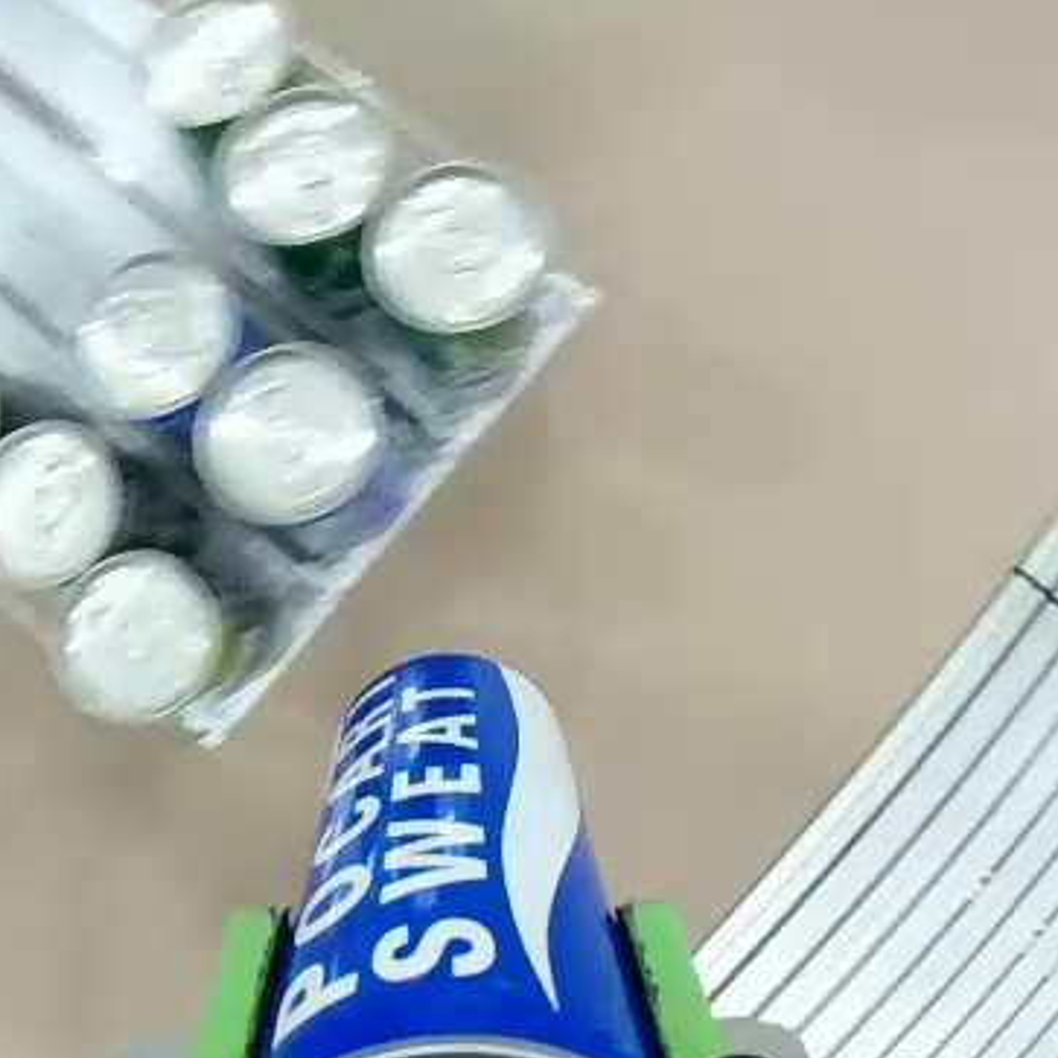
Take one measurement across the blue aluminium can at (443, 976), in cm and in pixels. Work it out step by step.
Physical size ≈ 4.2 cm
Edge pixels: (284, 976), (631, 976)
Apparent size = 631 - 284 = 347 px
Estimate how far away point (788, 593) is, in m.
0.44
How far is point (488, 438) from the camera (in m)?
0.43
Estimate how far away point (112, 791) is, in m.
0.45
